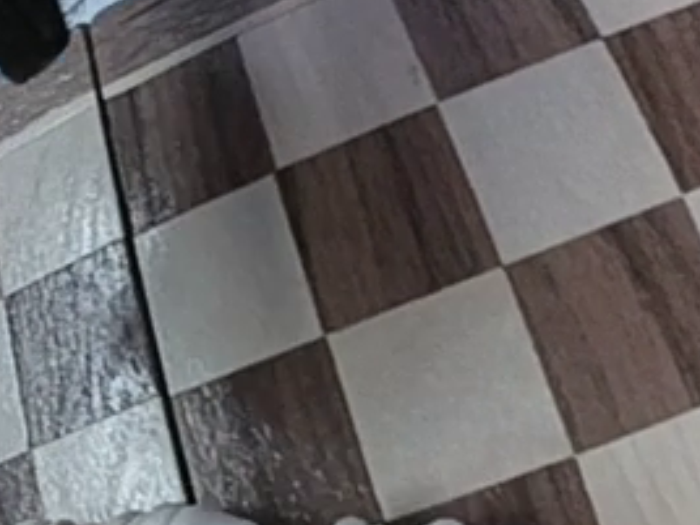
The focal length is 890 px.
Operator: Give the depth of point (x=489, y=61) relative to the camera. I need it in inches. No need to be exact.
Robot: 6in
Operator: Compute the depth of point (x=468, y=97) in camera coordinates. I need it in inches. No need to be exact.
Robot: 6in
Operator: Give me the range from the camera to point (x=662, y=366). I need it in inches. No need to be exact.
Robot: 5in
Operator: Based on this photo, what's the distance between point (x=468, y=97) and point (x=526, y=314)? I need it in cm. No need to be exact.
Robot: 4cm
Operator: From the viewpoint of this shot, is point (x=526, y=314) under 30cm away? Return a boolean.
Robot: true
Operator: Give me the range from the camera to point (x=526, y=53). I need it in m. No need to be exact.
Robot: 0.14m
